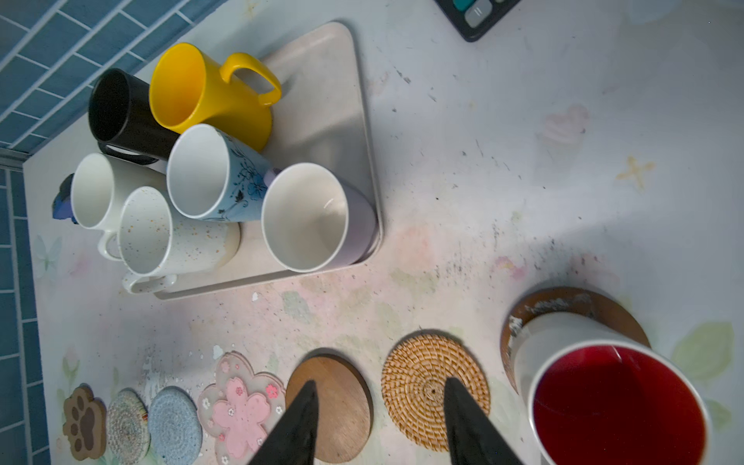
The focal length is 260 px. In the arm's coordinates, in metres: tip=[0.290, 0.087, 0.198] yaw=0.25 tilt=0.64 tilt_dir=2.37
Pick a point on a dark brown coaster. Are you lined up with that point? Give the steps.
Dark brown coaster: pixel (563, 295)
Spot straight below the gripper: (440, 307)
Error right in the picture ≈ 0.105 m
Error up in the picture ≈ 0.018 m
Picture right, in the arm's axes = (cos(yaw), sin(yaw)) = (cos(0.25), sin(0.25)) = (0.969, 0.247)
Picture up, in the arm's axes = (-sin(yaw), cos(yaw)) = (-0.247, 0.969)
Move = error right × picture right + error up × picture up = 0.105 × (0.969, 0.247) + 0.018 × (-0.247, 0.969) = (0.097, 0.043) m
Target = tip + move = (0.290, 0.087) + (0.097, 0.043) = (0.387, 0.130) m
Distance to move = √(0.097² + 0.043²) = 0.106 m
Lined up (within 0.02 m)? 0.106 ≥ 0.02, so no
